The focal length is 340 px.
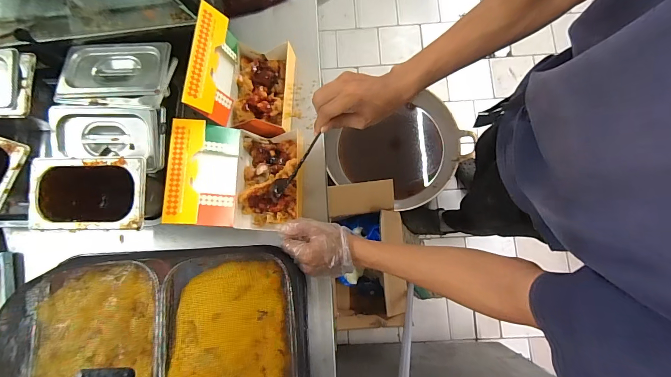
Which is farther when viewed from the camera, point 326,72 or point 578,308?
point 326,72

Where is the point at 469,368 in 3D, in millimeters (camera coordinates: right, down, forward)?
(370, 501, 945)

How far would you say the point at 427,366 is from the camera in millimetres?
981

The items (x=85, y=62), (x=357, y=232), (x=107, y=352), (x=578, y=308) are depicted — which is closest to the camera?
(x=578, y=308)

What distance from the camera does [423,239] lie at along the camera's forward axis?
1476 millimetres

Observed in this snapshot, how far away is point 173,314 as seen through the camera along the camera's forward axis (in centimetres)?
56.8

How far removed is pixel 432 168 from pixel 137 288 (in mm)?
1166

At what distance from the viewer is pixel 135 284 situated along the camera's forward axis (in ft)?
1.906

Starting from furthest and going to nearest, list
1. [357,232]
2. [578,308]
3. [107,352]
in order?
[357,232]
[107,352]
[578,308]

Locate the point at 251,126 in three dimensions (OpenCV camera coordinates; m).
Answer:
(-0.156, -0.114, 0.631)

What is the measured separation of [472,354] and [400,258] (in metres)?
0.772

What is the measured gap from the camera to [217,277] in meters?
0.569

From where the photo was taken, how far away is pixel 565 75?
0.322 m

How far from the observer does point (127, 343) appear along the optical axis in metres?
0.552

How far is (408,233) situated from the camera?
148.5cm

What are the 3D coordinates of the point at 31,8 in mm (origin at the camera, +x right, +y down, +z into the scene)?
(-520, -309, 583)

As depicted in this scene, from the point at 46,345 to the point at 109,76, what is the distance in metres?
0.455

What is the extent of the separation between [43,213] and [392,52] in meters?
1.504

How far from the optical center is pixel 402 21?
170.4 centimetres

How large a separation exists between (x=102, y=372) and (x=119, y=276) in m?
0.188

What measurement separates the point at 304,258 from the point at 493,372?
0.711m

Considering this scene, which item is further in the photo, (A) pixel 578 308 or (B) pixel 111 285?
(B) pixel 111 285

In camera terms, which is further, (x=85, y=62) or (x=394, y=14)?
(x=394, y=14)
